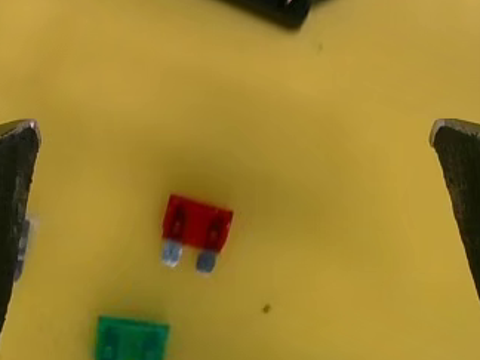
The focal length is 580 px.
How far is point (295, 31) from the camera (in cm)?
19.0
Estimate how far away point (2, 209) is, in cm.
8.4
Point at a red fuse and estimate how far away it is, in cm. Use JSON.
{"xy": [193, 224], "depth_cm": 15.3}
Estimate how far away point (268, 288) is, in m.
0.154
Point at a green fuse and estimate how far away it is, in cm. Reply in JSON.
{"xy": [131, 345], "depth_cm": 14.0}
